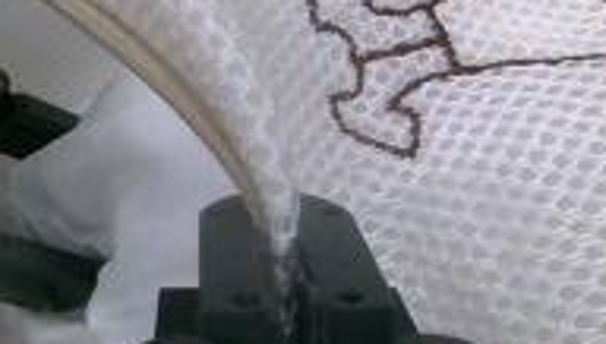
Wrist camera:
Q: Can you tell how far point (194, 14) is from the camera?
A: Depth: 10.3 centimeters.
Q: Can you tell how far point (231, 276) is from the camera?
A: Depth: 8.4 centimeters.
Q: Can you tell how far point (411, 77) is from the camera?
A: Depth: 16.0 centimeters.
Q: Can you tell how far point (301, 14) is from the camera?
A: Depth: 15.8 centimeters.
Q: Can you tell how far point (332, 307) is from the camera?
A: Depth: 7.8 centimeters.
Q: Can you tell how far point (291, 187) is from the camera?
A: Depth: 10.2 centimeters.
